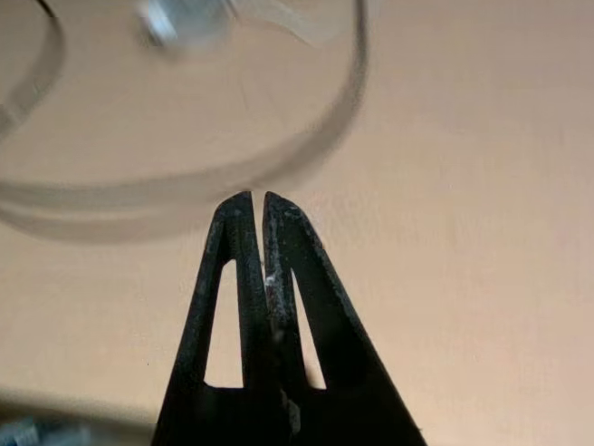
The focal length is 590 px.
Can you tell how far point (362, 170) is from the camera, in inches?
15.6
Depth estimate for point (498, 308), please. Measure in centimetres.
34.2
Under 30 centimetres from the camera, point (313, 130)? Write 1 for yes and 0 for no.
0
